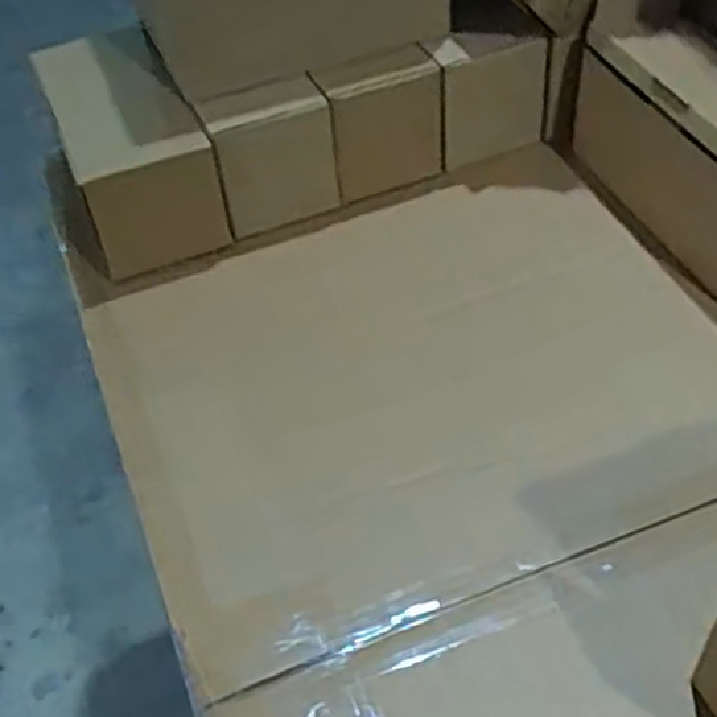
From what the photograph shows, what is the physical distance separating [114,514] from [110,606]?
6.07 inches

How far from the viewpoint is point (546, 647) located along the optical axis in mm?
481

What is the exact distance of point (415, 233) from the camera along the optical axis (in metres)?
0.696

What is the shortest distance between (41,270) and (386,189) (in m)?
1.198

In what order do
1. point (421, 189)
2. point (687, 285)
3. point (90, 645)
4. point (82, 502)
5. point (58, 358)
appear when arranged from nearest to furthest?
point (687, 285), point (421, 189), point (90, 645), point (82, 502), point (58, 358)

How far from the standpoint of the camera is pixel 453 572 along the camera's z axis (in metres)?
0.515

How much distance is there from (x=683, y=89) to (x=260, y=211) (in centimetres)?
31.1

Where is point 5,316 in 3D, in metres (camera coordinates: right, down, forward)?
(-0.660, -0.079, 1.751)

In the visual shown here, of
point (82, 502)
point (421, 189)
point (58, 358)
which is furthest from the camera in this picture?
point (58, 358)

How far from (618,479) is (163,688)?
0.858m

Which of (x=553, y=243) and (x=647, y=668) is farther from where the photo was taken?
(x=553, y=243)

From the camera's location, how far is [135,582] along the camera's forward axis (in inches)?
52.69

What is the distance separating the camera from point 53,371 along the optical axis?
5.348 ft

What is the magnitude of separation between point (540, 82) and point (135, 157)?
1.097ft

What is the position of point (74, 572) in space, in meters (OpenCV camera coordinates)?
(-0.416, 0.313, 1.363)

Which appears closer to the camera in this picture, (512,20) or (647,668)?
(647,668)

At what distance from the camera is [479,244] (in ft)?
2.306

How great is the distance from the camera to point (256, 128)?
67.6cm

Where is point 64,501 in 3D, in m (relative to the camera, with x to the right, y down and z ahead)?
(-0.463, 0.224, 1.466)

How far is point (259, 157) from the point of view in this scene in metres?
0.689

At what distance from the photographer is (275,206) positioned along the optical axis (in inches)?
28.05

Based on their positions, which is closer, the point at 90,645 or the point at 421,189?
the point at 421,189

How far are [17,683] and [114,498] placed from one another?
0.302 m
